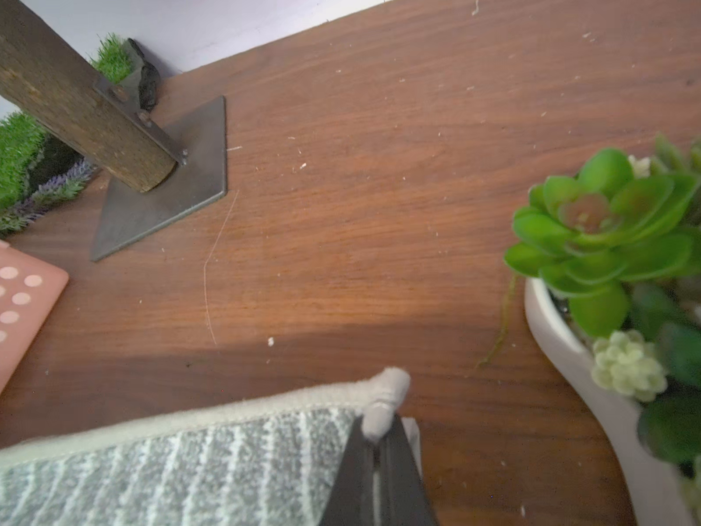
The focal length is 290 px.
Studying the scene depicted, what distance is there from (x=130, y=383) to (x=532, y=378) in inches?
10.03

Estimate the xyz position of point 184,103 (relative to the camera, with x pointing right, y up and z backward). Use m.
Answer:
(-0.206, 0.185, -0.376)

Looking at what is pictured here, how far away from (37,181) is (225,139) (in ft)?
0.798

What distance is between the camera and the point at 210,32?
15.08 inches

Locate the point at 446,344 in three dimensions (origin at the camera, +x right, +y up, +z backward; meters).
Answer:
(0.050, -0.039, -0.150)

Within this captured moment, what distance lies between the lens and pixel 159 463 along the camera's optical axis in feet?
0.395

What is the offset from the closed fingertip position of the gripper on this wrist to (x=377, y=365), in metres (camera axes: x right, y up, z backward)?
(0.010, -0.001, -0.063)

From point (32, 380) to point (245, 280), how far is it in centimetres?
20.3

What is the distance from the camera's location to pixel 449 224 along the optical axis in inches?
6.97

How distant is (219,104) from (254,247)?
0.204m

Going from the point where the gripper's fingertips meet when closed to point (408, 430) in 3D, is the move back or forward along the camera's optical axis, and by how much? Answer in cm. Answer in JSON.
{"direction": "forward", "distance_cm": 4.2}

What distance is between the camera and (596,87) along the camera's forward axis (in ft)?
0.592

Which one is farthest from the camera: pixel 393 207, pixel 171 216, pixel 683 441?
pixel 171 216

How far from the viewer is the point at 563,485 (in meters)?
0.112

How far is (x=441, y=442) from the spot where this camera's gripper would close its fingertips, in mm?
59

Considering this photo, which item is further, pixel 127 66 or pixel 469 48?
pixel 127 66

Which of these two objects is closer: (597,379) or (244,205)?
(597,379)

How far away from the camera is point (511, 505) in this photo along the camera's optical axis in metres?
0.116

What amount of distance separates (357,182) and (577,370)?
16.6cm

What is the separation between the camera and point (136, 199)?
309mm

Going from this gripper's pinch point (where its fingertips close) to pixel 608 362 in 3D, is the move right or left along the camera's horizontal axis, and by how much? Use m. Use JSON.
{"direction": "right", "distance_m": 0.070}

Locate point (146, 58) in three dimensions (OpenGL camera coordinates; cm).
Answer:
(-28.2, 26.4, -42.2)

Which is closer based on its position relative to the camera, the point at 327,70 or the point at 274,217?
the point at 274,217

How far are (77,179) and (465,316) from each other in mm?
446

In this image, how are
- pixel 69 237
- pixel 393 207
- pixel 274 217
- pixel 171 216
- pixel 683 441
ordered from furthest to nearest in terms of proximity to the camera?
pixel 69 237 > pixel 171 216 > pixel 274 217 > pixel 393 207 > pixel 683 441

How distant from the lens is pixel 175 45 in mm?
404

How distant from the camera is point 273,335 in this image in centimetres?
18.9
